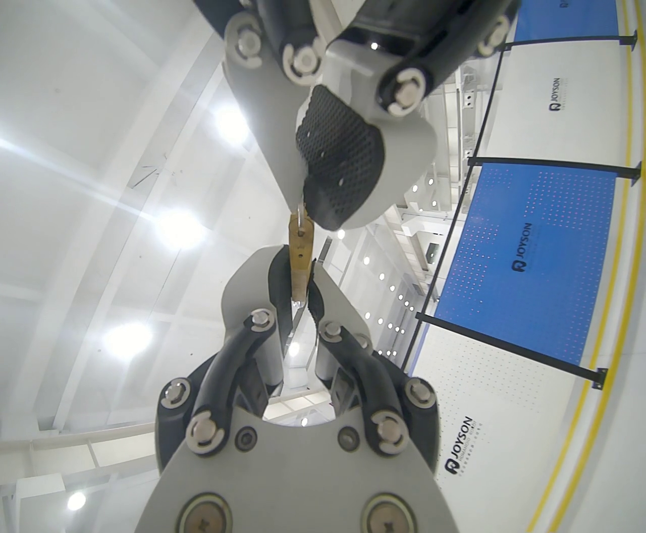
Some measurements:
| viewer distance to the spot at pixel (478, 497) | 1.44m. |
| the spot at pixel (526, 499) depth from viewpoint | 1.32m. |
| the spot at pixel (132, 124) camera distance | 5.87m. |
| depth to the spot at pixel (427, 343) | 1.87m. |
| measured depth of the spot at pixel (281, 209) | 9.52m. |
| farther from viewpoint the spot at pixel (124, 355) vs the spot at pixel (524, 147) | The spot at pixel (124, 355). |
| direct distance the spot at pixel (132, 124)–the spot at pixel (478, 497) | 8.81m. |
